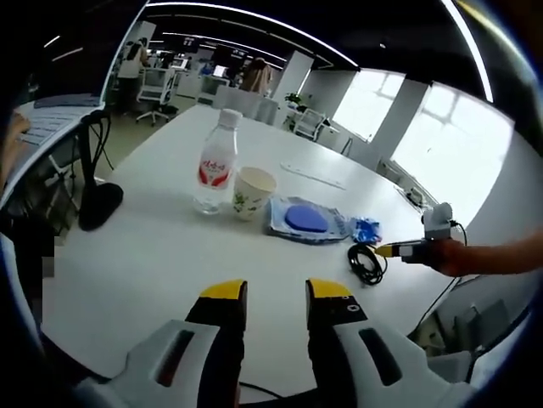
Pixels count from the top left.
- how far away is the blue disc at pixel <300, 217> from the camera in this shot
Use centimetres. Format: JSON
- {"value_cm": 38.0}
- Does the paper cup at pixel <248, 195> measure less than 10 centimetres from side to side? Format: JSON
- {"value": true}
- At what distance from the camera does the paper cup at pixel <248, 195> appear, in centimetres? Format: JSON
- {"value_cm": 28.6}
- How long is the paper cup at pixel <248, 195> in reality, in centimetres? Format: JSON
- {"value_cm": 9.4}
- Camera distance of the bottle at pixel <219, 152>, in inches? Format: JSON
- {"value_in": 9.1}
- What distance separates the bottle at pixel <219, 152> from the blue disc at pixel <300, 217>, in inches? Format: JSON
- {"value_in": 8.7}
